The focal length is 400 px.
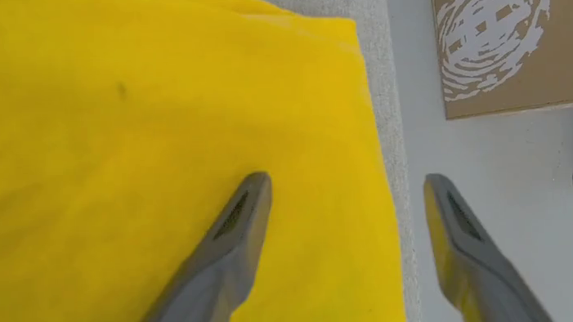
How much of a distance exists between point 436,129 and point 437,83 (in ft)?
0.260

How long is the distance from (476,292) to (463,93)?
613 mm

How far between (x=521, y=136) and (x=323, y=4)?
0.740 meters

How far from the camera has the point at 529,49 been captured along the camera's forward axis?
513mm

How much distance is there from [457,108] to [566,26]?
20.2cm

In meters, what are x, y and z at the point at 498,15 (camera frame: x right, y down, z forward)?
(0.313, -0.216, 0.546)

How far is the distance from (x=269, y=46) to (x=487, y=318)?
0.299ft

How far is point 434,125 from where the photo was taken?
0.636m

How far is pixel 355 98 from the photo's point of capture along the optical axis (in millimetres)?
133

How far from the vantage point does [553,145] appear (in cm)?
78.7

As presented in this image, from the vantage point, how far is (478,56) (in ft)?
1.904

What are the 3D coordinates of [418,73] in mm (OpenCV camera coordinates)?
(215, -142, 627)

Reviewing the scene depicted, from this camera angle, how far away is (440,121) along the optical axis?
64.2 centimetres

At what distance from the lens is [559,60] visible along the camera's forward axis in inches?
18.86

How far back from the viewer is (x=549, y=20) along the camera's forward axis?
483mm

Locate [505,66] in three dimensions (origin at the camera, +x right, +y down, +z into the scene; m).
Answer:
(0.322, -0.139, 0.546)

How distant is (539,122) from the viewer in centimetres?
76.4
